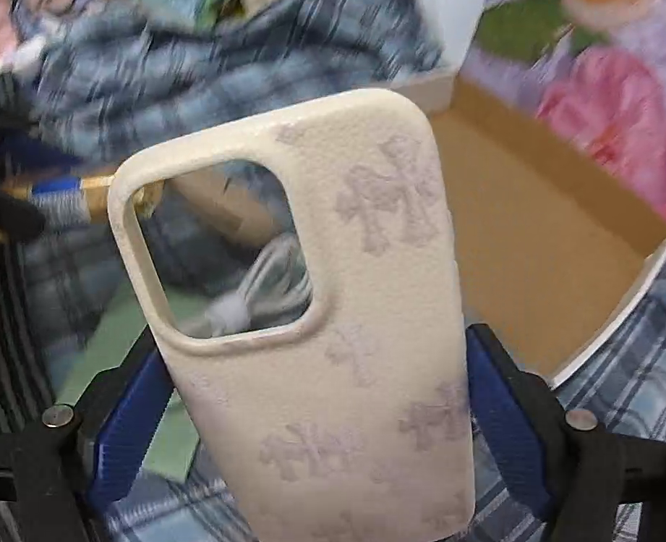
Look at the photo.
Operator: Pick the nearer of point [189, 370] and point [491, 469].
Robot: It looks like point [189, 370] is nearer.
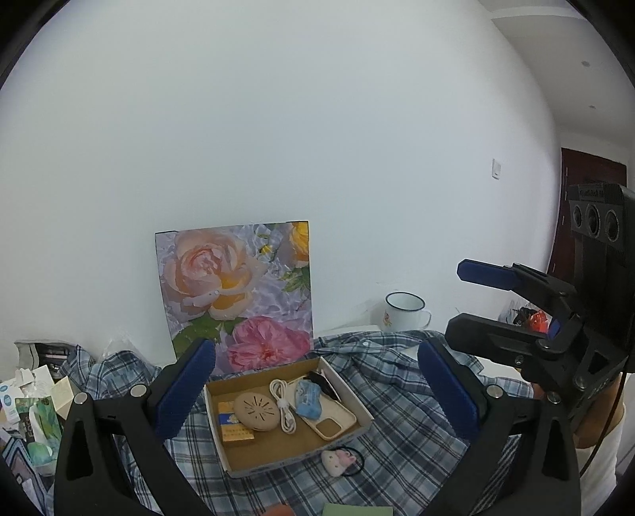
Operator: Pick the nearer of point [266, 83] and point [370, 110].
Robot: It looks like point [266, 83] is nearer.
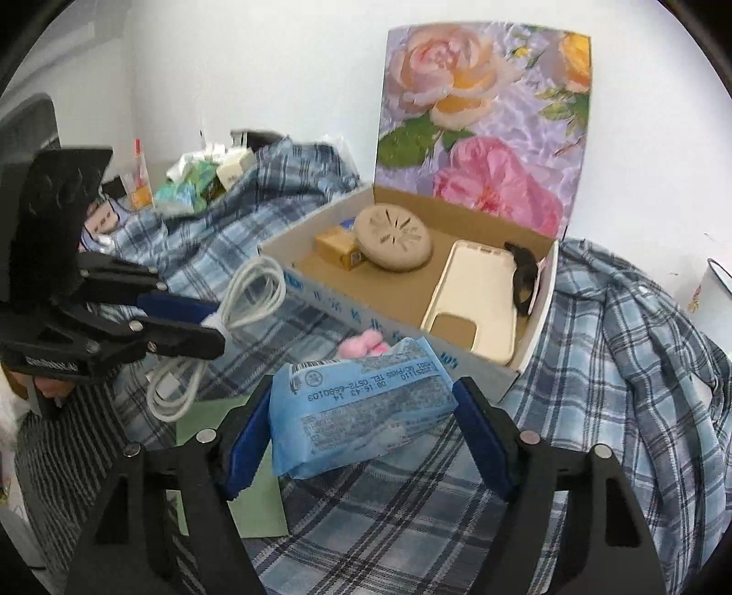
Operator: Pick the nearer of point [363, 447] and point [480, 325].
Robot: It looks like point [363, 447] is nearer.
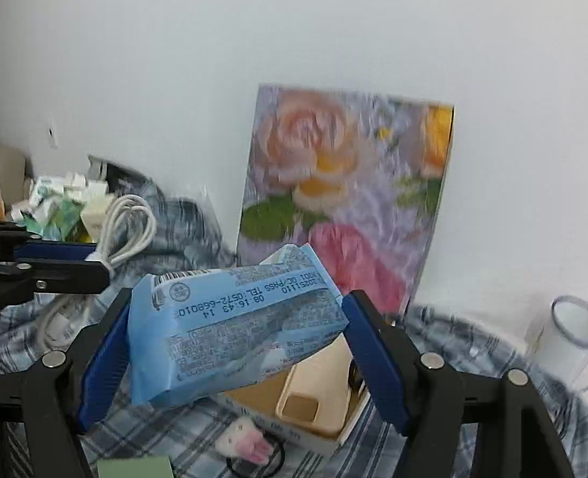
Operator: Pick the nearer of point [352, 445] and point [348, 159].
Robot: It looks like point [352, 445] is nearer.
